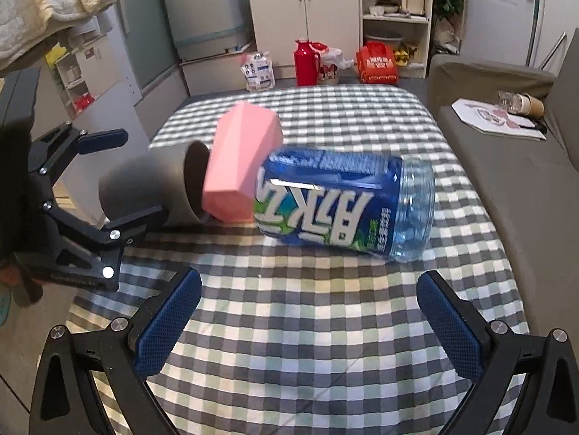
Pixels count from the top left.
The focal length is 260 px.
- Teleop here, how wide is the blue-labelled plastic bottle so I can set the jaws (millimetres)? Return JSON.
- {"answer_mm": 59}
